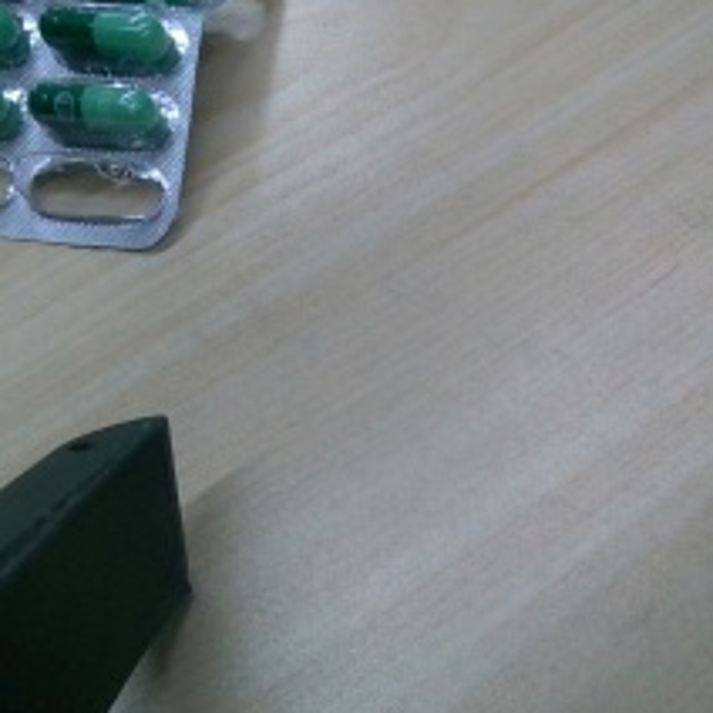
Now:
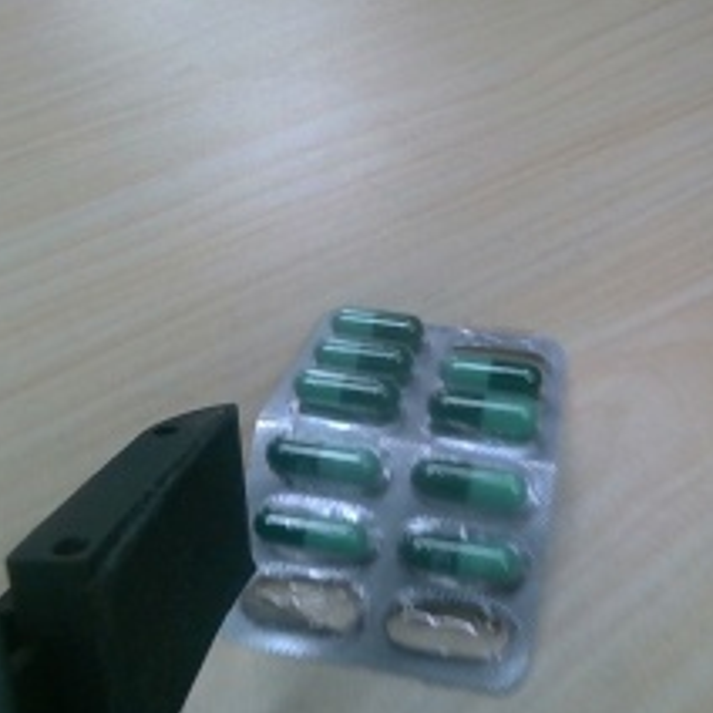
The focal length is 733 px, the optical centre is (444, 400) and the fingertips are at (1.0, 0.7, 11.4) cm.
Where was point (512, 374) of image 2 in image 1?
out of view
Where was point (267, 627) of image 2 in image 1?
out of view
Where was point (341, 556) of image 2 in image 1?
out of view
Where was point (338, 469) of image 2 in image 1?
out of view
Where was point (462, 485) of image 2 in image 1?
[85, 25]
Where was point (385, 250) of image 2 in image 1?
out of view
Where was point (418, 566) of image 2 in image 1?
[48, 119]
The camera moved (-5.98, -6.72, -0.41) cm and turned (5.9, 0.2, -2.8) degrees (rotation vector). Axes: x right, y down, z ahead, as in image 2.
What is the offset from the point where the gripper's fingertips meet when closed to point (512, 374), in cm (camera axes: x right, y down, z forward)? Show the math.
In image 1: out of view, so can't triangulate
Depth by eye ≈ 15.7 cm
Right of the camera = (x - centre x) * depth / focal length = (512 - 444) * 15.7 / 733 = 1.5 cm
Down from the camera = (y - centre y) * depth / focal length = (374 - 400) * 15.7 / 733 = -0.6 cm
From the fingertips = (right, down, depth) - fingertips = (1.5, -0.6, 15.7) - (1.0, 0.7, 11.4) = (0.5, -1.3, 4.3) cm
Between the fingers? no
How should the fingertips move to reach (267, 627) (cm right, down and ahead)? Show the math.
In image 1: out of view, so can't triangulate
Depth by eye ≈ 13.4 cm
Right of the camera = (x - centre x) * depth / focal length = (267 - 444) * 13.4 / 733 = -3.2 cm
Down from the camera = (y - centre y) * depth / focal length = (627 - 400) * 13.4 / 733 = 4.1 cm
From the fingertips = (right, down, depth) - fingertips = (-3.2, 4.1, 13.4) - (1.0, 0.7, 11.4) = (-4.2, 3.4, 2.0) cm
Between the fingers? no
